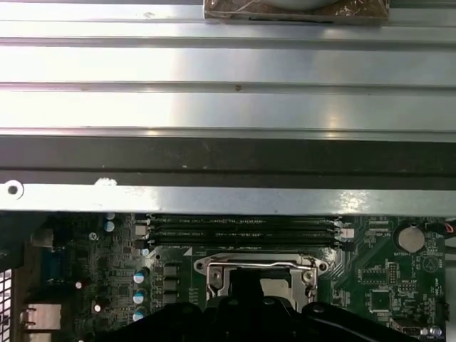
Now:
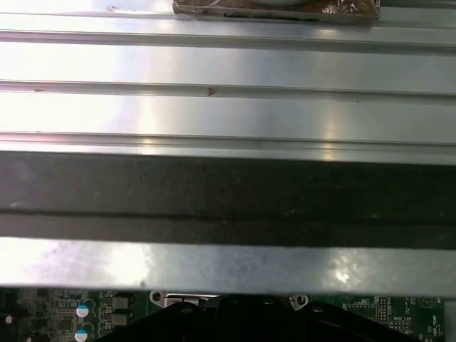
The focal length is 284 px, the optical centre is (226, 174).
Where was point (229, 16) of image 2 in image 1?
[254, 20]
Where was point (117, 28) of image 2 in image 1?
[153, 32]
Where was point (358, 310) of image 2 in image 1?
[371, 274]
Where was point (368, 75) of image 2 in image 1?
[378, 70]
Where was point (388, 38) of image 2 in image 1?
[396, 37]
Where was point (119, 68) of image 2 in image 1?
[156, 68]
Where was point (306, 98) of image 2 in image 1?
[322, 92]
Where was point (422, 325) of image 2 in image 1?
[426, 287]
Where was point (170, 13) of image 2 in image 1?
[201, 17]
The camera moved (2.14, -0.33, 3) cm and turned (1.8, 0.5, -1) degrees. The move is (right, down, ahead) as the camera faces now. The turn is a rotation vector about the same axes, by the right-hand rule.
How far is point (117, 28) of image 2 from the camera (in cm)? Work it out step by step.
In image 1: (153, 32)
Lens distortion: small
Without the rotation = (153, 32) rotated by (-1.8, -0.5, 1) degrees = (154, 41)
Shift in x = 154 - 117 = 37 px
Pixels from centre = 154 - 226 = -72 px
Depth = (focal length * move right - pixels from centre * move ahead) / shift = (284 * 2.14 - (-72) * 3) / 37 = (607.76 - (-216)) / 37 = 823.76 / 37 = 22.3 cm
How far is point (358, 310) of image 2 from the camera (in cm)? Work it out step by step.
In image 1: (371, 274)
Lens distortion: small
Without the rotation = (371, 274) rotated by (-1.8, -0.5, 1) degrees = (368, 286)
Shift in y = 286 - 310 = -24 px
Pixels from centre = 286 - 174 = 112 px
Depth = (focal length * move down - pixels from centre * move ahead) / shift = (284 * (-0.33) - 112 * 3) / (-24) = (-93.72 - 336) / (-24) = -429.72 / (-24) = 17.9 cm
